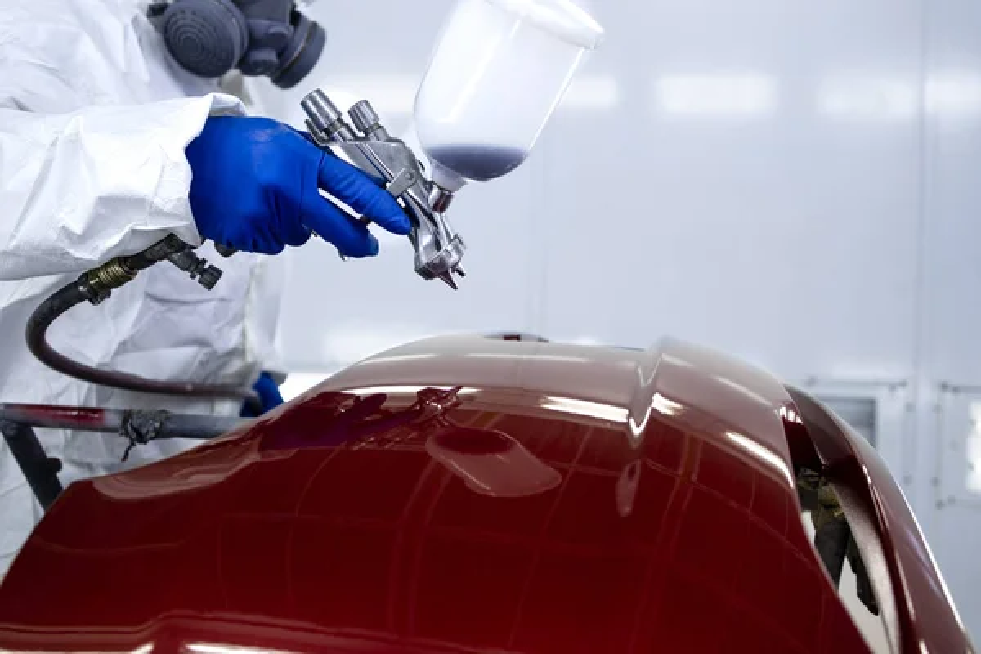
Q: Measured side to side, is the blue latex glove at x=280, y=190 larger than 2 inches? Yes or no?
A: Yes
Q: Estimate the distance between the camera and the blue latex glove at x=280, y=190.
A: Depth: 42 inches.
